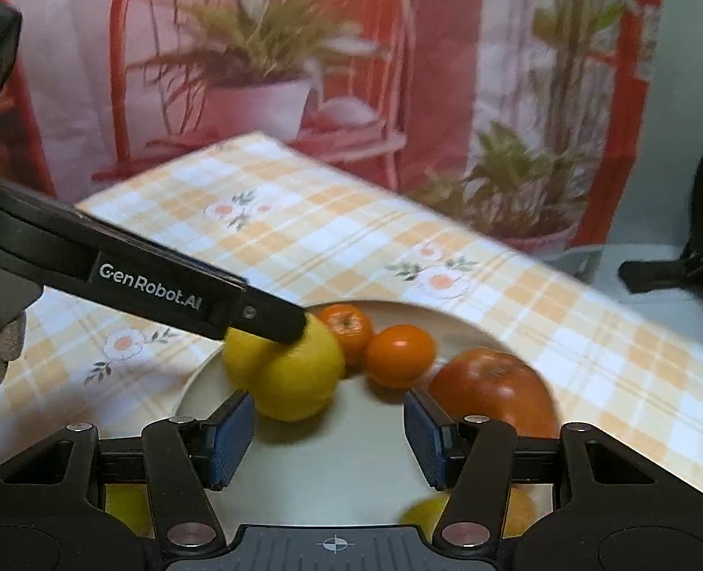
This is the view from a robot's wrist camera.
Query: How far does the camera sit from the plate seen at (352, 471)? A rough figure will do.
Result: That's 22cm.
Query: The lemon seen at (299, 371) — depth? A rough figure will do.
Result: Looks like 21cm.
Query: In the actual world, the lemon seen at (299, 371) is how far from the oranges seen at (398, 355)? A rough figure will do.
Result: I'd say 6cm.
